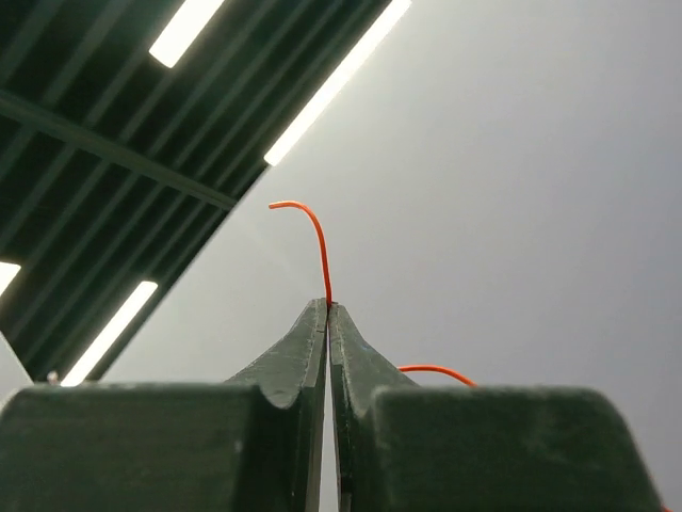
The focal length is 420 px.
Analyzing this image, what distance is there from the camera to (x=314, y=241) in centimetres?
56.3

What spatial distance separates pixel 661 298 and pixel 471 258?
0.602 feet

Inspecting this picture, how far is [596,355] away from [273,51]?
1.82 metres

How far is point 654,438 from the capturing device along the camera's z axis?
0.41 metres

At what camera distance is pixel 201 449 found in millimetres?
31

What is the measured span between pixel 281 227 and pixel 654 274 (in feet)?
1.43

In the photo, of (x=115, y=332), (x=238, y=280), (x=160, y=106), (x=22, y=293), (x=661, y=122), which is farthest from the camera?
(x=115, y=332)

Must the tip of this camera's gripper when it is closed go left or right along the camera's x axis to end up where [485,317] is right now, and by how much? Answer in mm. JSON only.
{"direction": "right", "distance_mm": 172}

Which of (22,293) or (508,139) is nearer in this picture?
(508,139)

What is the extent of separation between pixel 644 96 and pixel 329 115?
1.209 ft

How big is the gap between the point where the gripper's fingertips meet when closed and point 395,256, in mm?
375

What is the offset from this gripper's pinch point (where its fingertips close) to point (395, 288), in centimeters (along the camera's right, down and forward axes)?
(7.8, 1.7, 36.0)

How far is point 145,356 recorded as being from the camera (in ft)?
2.14

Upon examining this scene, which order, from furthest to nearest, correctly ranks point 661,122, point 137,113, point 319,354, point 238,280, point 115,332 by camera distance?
point 115,332 > point 137,113 > point 238,280 > point 661,122 > point 319,354

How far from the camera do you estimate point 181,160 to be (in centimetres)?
178.8

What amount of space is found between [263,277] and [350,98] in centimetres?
27.8

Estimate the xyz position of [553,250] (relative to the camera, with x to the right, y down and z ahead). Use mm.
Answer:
(237, -11, 446)

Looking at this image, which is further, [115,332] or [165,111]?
[115,332]

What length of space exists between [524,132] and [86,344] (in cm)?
225.4

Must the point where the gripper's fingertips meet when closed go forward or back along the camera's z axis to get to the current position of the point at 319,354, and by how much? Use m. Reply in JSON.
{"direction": "back", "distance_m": 0.056}

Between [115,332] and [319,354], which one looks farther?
[115,332]

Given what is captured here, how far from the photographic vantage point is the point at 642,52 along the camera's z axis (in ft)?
1.44

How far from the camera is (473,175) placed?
0.49 metres

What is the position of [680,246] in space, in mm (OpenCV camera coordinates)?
(341, -13, 404)

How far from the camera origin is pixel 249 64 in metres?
1.75

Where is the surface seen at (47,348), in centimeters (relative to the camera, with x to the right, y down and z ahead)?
(-135.3, 41.9, 196.0)

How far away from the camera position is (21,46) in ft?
3.84
